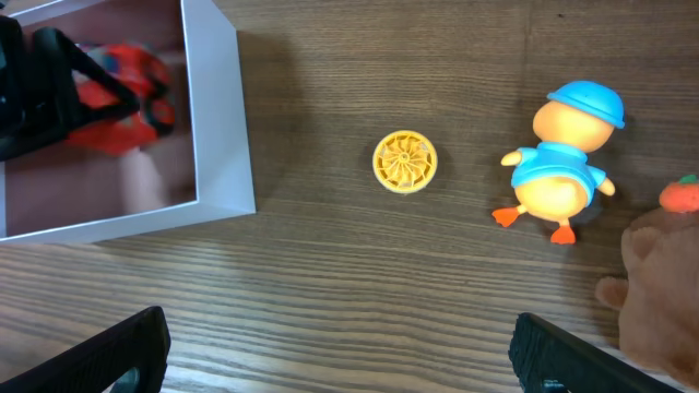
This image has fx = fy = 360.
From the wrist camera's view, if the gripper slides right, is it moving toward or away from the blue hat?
toward
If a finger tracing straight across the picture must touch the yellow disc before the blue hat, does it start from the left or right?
left
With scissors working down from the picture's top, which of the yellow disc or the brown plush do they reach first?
the yellow disc
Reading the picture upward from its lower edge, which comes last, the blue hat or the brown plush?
the blue hat
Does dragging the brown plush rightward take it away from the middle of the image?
yes
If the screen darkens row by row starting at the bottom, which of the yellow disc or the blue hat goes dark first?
the yellow disc
